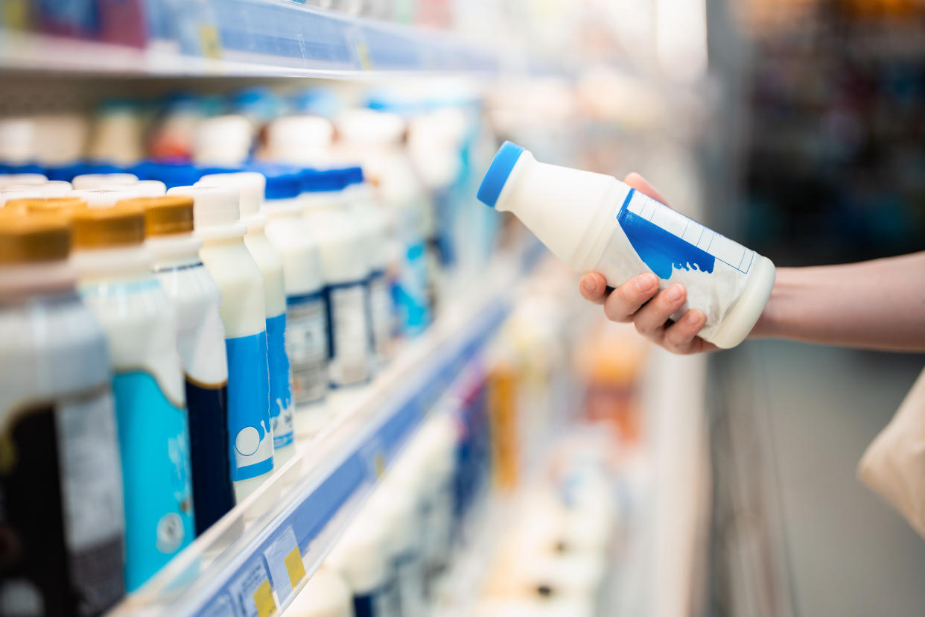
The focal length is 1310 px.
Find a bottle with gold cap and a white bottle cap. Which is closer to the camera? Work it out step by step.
Bottle with gold cap: at (138, 383), depth: about 63.7 cm
White bottle cap: at (214, 209), depth: about 72.7 cm
Depths: 63.7 < 72.7
Answer: bottle with gold cap
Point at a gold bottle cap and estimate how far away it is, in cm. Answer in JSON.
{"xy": [164, 214], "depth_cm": 66.8}
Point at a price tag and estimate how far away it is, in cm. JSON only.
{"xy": [285, 564], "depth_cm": 75.8}
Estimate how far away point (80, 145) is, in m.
1.133
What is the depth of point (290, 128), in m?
1.094
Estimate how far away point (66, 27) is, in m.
0.602
